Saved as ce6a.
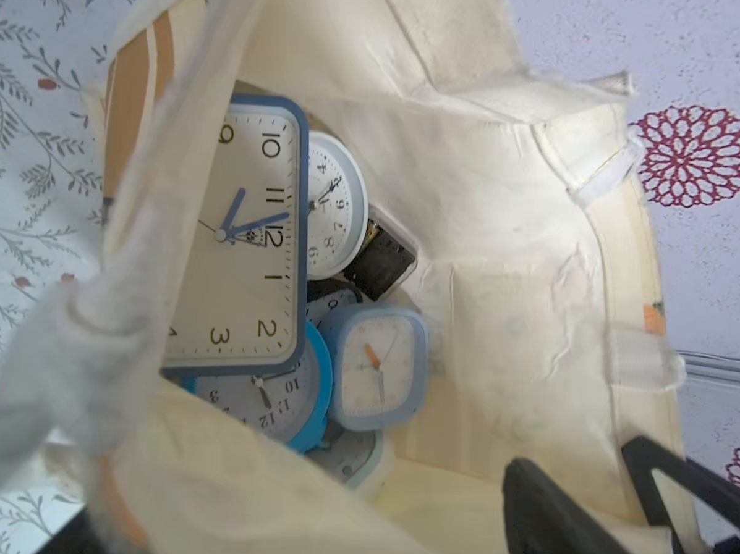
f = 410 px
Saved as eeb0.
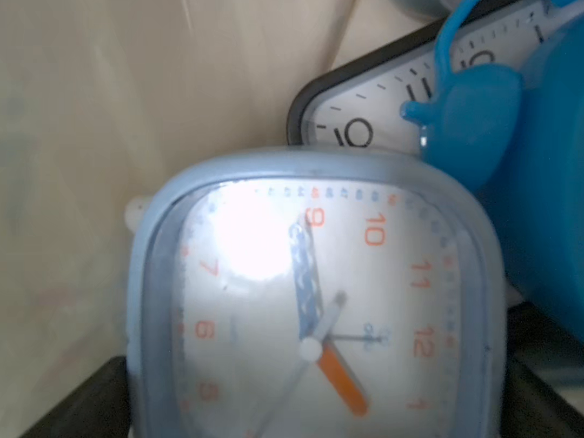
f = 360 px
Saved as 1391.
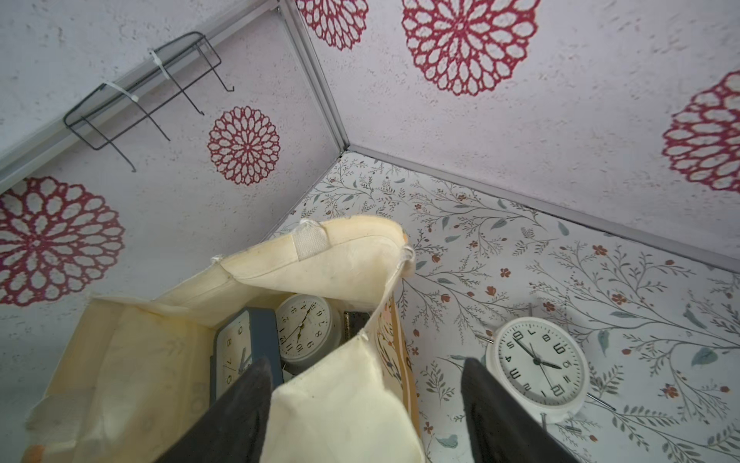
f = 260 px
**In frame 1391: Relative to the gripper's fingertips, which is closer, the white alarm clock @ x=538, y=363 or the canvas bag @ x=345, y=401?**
The canvas bag.

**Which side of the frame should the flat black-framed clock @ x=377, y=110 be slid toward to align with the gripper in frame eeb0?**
Left.

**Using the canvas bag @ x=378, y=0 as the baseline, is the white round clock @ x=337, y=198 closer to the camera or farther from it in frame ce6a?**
Farther.

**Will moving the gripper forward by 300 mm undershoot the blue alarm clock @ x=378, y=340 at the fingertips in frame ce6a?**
No.

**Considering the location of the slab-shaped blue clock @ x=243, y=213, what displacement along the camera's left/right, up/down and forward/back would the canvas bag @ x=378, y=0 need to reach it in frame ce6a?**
Left 64 mm; down 77 mm; forward 42 mm.

